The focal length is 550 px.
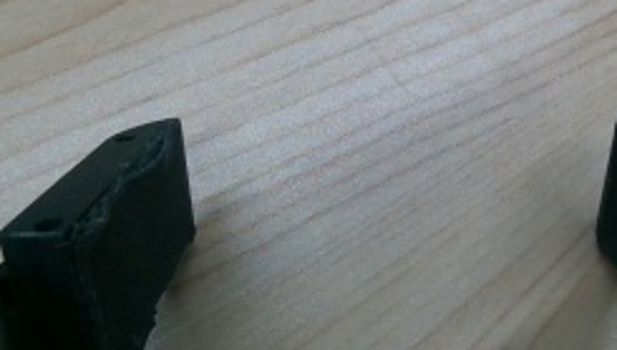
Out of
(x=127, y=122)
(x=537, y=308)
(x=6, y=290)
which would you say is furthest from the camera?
(x=127, y=122)

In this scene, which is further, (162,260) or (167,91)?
(167,91)

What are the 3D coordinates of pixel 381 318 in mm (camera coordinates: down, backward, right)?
(25, -96, 13)

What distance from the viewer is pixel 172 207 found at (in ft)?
0.279

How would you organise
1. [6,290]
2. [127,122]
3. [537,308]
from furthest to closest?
[127,122] → [537,308] → [6,290]

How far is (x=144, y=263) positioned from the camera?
0.256ft

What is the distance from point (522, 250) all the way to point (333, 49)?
0.058m

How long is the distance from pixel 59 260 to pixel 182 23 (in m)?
0.075

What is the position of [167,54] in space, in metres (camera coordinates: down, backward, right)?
(-0.026, -0.122, -0.030)

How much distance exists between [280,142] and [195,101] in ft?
0.068

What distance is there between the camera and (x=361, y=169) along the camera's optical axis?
108 mm

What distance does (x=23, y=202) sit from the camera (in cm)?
11.0

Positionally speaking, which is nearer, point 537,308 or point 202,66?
point 537,308

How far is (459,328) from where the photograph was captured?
0.308ft

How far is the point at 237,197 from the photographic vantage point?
10.7 cm

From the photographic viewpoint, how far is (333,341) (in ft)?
0.312

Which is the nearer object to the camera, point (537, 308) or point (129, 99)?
point (537, 308)

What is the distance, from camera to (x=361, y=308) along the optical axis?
0.097m

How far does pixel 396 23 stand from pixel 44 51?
0.078m

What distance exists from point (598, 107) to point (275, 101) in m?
0.068

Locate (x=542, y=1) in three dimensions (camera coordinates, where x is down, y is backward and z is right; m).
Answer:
(-0.040, -0.121, 0.054)

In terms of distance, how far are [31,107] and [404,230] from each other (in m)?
0.081

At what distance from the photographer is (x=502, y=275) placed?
97 millimetres
